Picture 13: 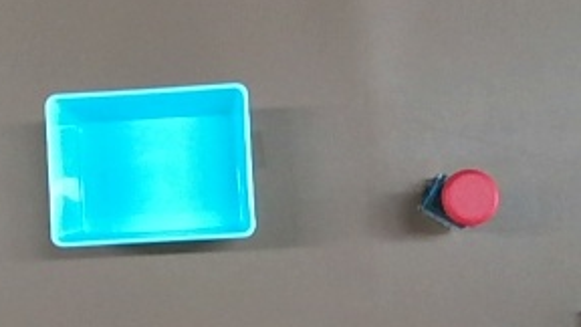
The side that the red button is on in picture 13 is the right.
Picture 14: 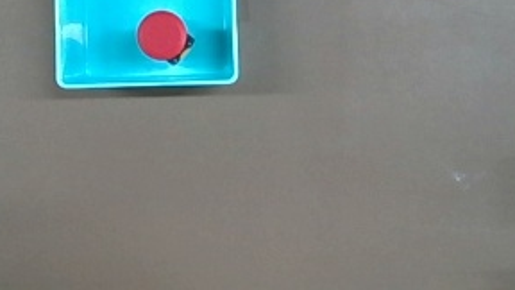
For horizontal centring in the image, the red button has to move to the right.
